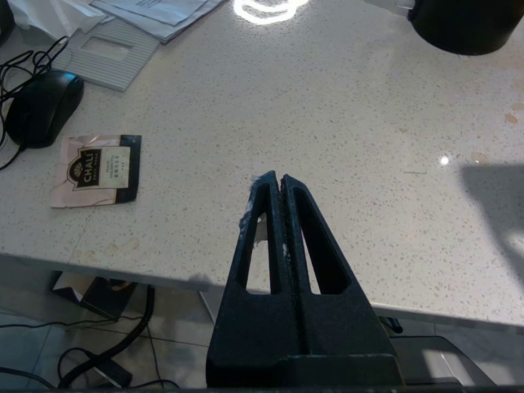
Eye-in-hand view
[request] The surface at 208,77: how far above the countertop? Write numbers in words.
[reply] zero centimetres
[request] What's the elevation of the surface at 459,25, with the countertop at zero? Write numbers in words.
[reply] four centimetres
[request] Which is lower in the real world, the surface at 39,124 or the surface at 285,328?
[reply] the surface at 39,124
